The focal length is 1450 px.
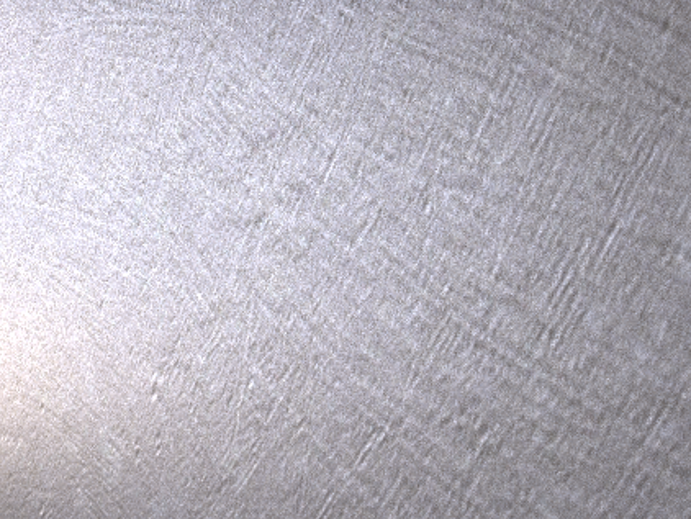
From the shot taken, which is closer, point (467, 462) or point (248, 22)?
point (467, 462)

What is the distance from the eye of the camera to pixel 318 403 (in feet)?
1.63

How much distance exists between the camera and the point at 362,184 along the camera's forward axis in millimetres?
483

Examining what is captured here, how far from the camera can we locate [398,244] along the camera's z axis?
0.46m

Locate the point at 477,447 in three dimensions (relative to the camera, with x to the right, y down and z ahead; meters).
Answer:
(0.04, 0.05, 0.42)

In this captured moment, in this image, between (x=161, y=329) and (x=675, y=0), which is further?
(x=161, y=329)

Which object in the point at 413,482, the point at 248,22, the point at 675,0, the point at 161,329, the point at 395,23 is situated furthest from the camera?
the point at 161,329

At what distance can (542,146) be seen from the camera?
40cm

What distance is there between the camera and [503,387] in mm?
407

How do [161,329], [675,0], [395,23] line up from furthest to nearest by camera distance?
[161,329] > [395,23] > [675,0]

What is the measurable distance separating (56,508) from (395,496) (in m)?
0.30

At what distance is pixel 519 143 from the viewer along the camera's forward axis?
0.41m

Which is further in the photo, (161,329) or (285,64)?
(161,329)

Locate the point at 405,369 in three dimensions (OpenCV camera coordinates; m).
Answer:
(0.02, 0.03, 0.45)

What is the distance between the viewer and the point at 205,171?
0.59 m

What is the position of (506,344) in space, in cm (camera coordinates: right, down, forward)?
(5, 2, 41)

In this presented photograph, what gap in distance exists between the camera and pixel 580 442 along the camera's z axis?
1.24 ft

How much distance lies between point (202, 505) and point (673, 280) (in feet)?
0.89

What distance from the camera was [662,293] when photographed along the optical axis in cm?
36

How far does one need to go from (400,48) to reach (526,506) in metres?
0.16

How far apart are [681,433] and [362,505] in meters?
0.15

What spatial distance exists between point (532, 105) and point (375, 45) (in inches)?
3.6

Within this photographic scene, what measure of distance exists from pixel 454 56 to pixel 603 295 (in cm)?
11
